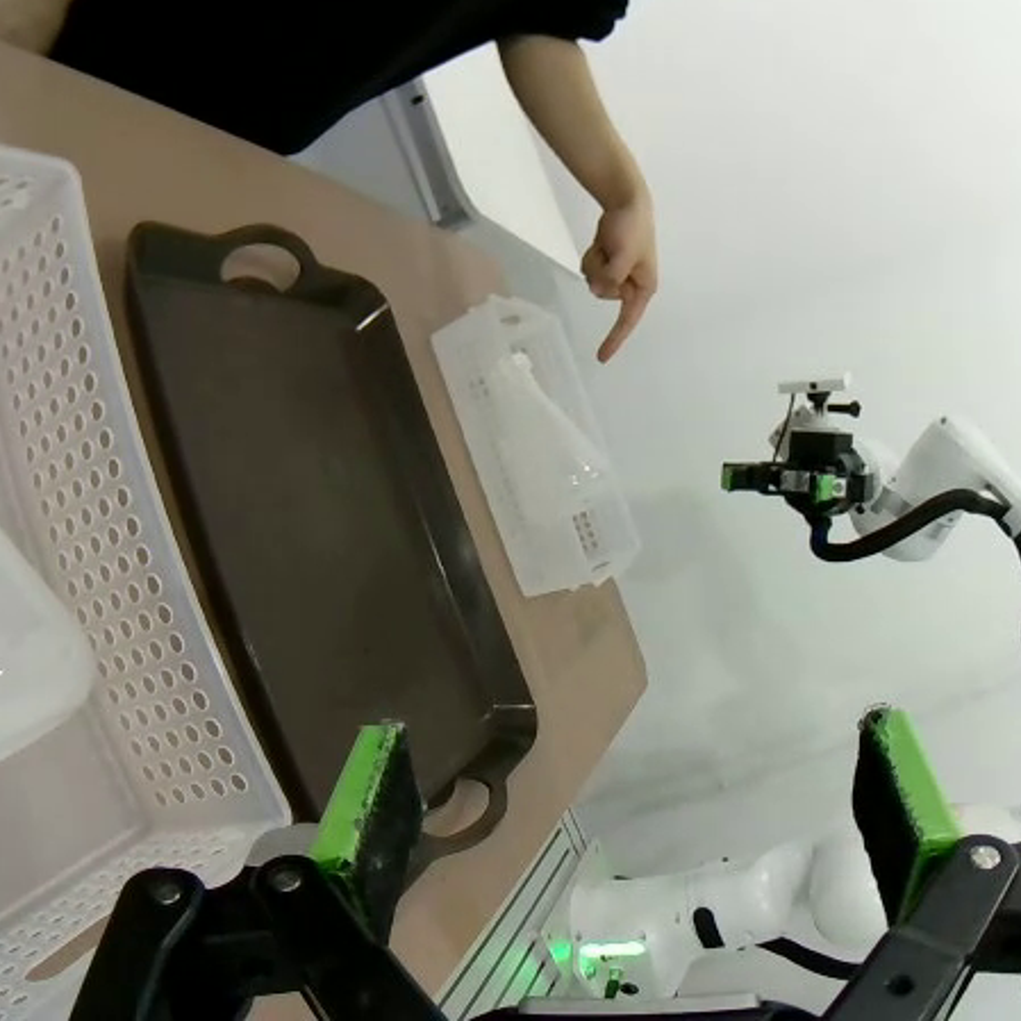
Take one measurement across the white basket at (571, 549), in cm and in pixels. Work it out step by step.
Physical size ~ 27.2 cm
Opposite edges: (484, 303), (586, 583)
Apparent size = sqrt((586 - 484)**2 + (583 - 303)**2) = 298 px
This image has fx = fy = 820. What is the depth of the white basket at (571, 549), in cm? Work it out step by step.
Distance from the camera = focal length * physical size / apparent size = 820 * 27.2 / 298 = 74.8 cm
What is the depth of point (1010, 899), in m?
0.086
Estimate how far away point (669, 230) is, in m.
1.559
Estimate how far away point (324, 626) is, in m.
0.462
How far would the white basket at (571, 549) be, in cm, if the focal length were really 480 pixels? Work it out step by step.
Distance from the camera = focal length * physical size / apparent size = 480 * 27.2 / 298 = 43.8 cm
